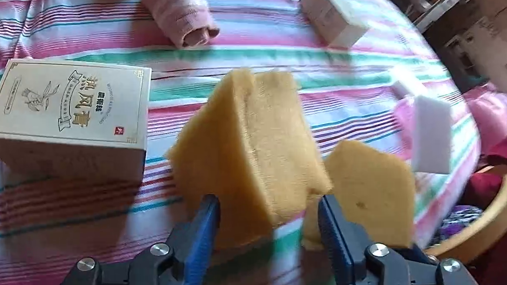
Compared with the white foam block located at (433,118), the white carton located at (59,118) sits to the left in the photo.
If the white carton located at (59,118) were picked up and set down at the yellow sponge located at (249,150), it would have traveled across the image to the right.
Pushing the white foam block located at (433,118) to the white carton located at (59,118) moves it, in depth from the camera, closer
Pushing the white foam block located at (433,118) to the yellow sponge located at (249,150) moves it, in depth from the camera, closer
